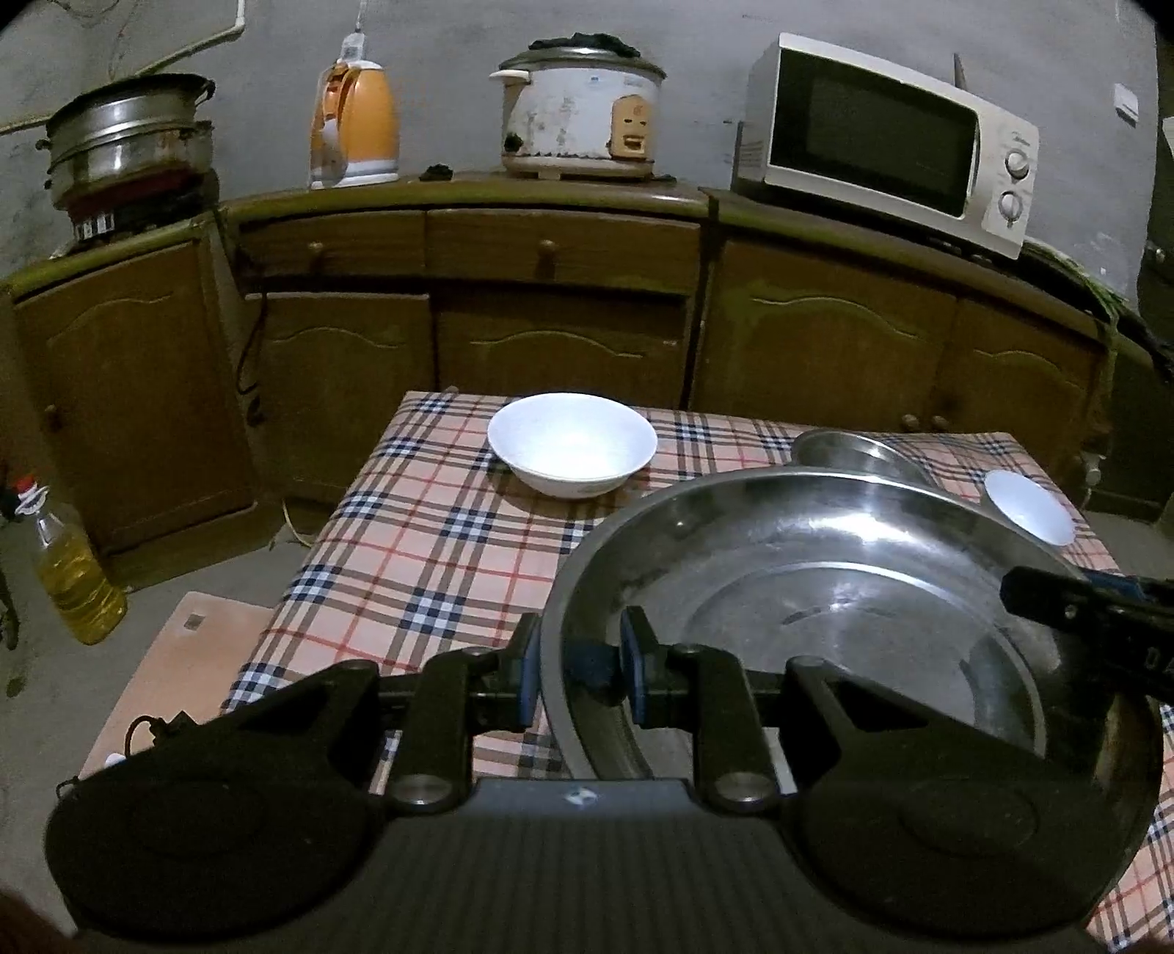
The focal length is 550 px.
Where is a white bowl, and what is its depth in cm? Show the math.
Position in the image: (569, 445)
Opposite edges: (490, 445), (657, 445)
Size in the image = 657 - 490 = 167 px
Real size ~ 14.8 cm
Distance from the camera = focal length * real size / size in the image = 550 * 14.8 / 167 = 48.7 cm
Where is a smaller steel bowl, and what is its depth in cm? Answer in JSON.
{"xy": [825, 448], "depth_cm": 53.1}
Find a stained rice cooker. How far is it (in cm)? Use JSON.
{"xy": [580, 107], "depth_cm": 68.3}
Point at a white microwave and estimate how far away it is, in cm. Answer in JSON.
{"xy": [837, 124], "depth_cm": 58.6}
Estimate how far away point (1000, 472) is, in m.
0.489
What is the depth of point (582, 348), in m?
0.772
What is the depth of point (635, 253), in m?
0.662
